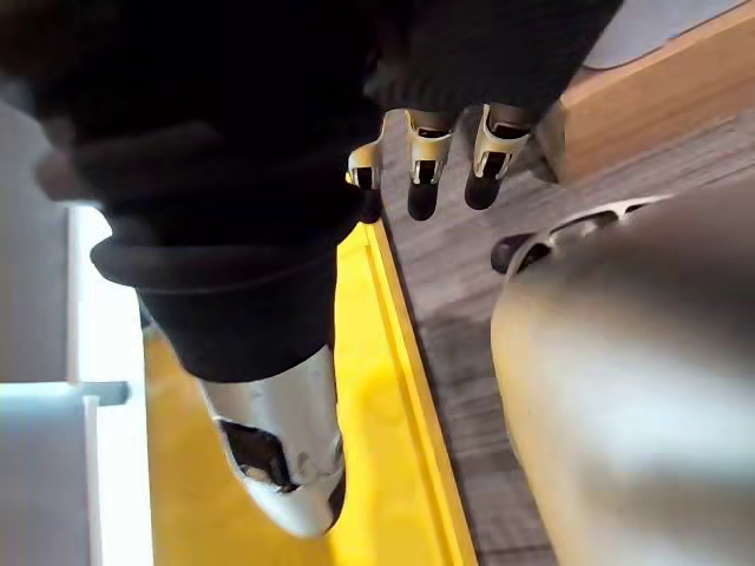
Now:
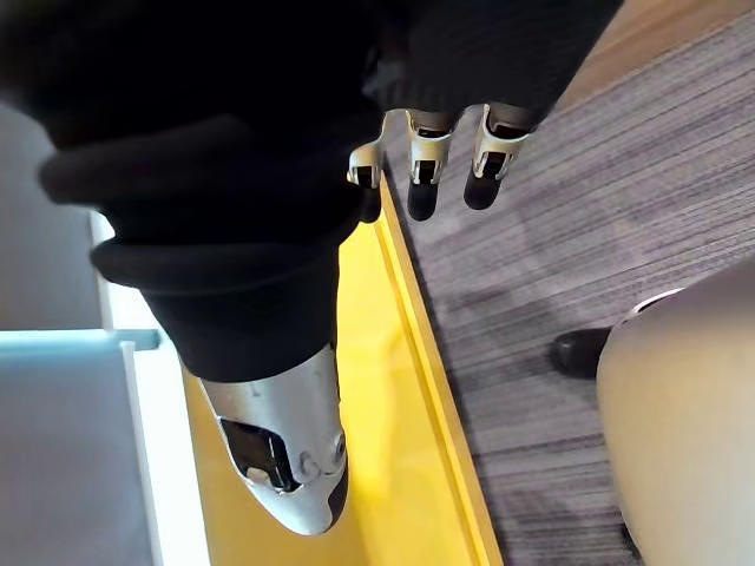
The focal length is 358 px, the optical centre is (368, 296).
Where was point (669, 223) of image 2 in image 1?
hidden
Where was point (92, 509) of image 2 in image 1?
out of view
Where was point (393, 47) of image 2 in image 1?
on the gripper
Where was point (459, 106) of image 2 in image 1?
on the gripper
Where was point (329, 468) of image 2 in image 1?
on the gripper
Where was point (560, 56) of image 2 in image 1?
on the gripper
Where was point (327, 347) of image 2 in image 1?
on the gripper
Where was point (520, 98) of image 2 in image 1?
on the gripper
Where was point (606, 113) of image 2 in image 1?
[637, 191]
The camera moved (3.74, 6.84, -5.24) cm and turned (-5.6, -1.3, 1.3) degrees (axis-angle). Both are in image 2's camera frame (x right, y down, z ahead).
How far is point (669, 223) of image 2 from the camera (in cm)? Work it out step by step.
Same point in image 1: hidden, so can't triangulate
Depth ≈ 51.7 cm
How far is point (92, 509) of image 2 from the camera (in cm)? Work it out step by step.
Same point in image 1: out of view, so can't triangulate
Depth ≈ 75.7 cm
